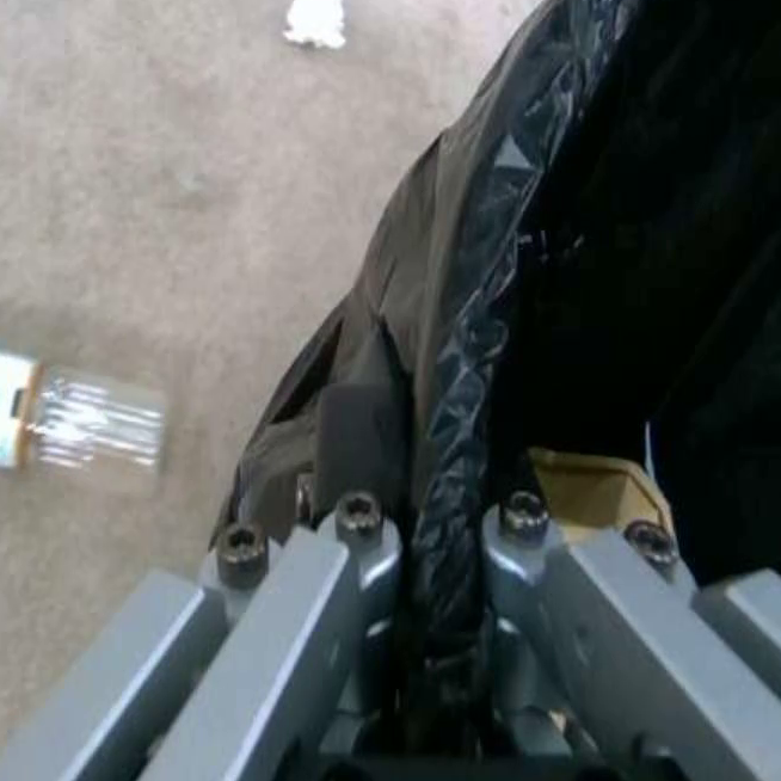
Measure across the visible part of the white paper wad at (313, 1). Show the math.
Physical size ~ 4.9 cm
Edges: (291, 1), (343, 1)
Size in pixels = 343 - 291 = 52 px
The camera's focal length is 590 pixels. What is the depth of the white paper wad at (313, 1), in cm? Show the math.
Distance from the camera = focal length * physical size / size in pixels = 590 * 4.9 / 52 = 55.6 cm
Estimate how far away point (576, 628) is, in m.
0.083
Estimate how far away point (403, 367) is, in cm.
11.6
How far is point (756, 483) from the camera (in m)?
0.212
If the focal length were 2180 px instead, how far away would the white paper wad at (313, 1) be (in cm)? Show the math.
Distance from the camera = focal length * physical size / size in pixels = 2180 * 4.9 / 52 = 205.4 cm
